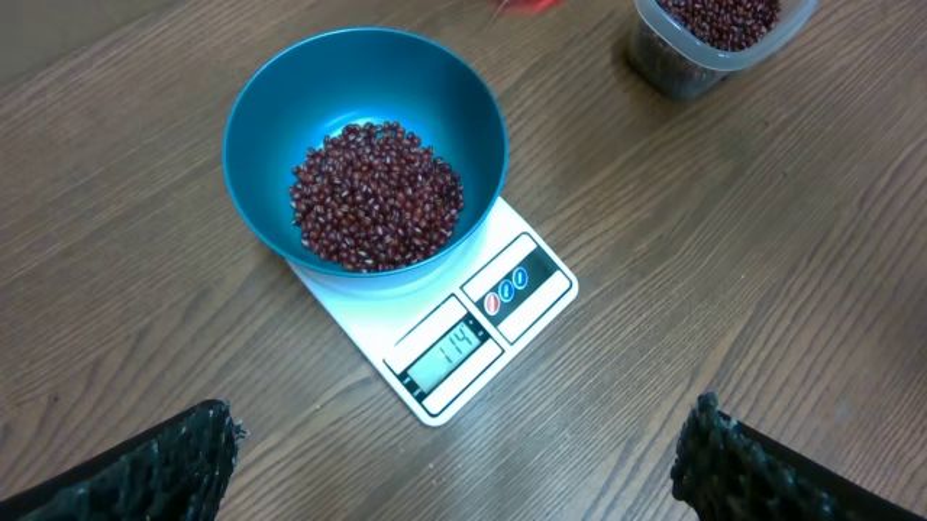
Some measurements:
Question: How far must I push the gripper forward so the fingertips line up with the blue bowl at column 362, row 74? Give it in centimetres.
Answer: 28.0

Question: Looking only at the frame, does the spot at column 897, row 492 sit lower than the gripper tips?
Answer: yes

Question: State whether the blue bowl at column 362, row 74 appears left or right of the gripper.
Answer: left

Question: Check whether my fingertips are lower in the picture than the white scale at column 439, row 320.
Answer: yes

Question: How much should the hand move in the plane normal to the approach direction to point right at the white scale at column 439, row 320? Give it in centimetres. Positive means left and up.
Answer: [+1.8, -10.9]

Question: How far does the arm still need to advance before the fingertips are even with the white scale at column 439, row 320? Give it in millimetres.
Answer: 207

